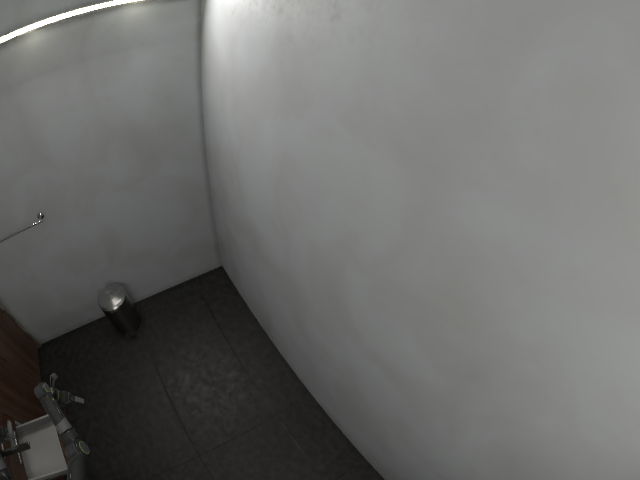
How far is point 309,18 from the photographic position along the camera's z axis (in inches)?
25.66

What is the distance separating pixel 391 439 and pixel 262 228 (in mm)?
1220

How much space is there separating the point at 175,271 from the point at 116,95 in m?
1.516

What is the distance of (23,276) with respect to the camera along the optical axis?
4.264 ft

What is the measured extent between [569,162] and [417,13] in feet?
1.274

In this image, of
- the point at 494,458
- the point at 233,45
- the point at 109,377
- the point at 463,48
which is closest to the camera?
the point at 463,48

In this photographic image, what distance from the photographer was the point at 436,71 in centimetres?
46.3

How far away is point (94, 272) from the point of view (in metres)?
1.737

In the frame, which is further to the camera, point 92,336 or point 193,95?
point 92,336

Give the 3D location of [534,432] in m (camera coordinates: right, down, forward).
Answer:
(0.555, 0.498, 0.500)

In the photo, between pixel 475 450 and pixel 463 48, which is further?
pixel 475 450

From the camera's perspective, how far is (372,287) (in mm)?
877

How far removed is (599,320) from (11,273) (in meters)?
2.773

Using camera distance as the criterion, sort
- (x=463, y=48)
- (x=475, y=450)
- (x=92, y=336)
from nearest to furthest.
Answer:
(x=463, y=48) < (x=475, y=450) < (x=92, y=336)

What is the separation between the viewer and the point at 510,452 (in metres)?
0.578

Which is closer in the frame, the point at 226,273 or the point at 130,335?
the point at 130,335

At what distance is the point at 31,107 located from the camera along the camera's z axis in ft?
2.898

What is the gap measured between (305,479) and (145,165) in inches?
87.59

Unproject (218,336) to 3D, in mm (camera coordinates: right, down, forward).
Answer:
(-785, 746, 2099)

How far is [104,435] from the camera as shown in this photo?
133.0 cm

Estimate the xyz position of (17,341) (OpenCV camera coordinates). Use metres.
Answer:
(-2.280, 0.765, 1.270)

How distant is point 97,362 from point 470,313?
2.495 meters

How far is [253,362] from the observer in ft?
6.533
